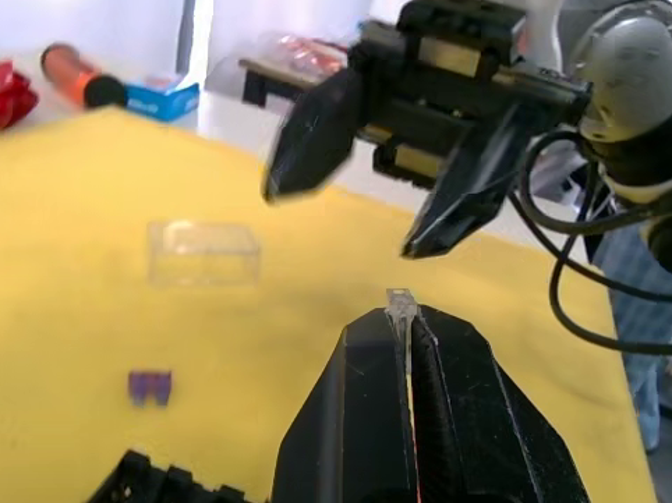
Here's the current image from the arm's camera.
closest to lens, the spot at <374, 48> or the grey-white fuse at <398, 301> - The grey-white fuse at <398, 301>
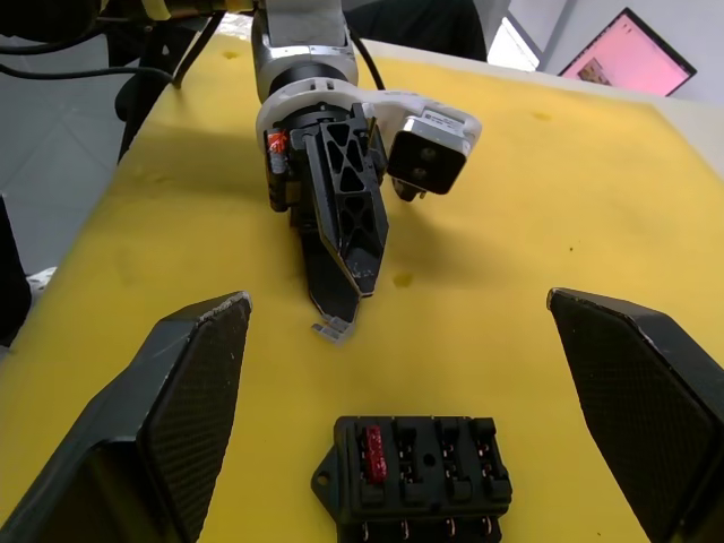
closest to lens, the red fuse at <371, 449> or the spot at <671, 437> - The spot at <671, 437>
